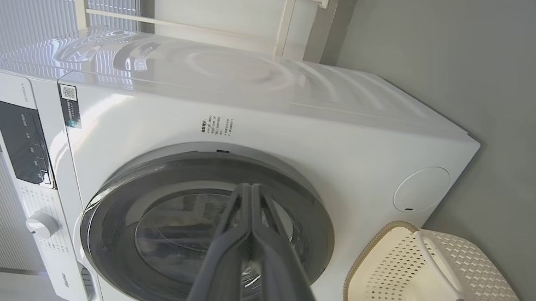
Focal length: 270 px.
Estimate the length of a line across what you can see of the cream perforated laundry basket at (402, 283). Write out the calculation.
Actual span ≈ 27.9 cm
Edge pixels: (345, 283), (507, 283)
Apparent span = 507 - 345 = 162 px
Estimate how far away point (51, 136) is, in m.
0.393
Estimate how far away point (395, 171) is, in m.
0.447
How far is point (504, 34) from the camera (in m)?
0.423
